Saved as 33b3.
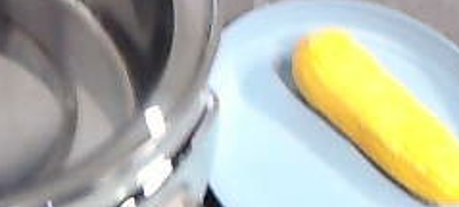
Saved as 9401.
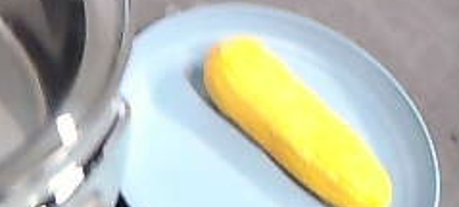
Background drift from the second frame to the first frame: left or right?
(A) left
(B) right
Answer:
B
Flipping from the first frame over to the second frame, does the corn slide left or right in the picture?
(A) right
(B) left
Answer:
B
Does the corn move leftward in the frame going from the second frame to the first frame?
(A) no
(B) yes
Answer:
A
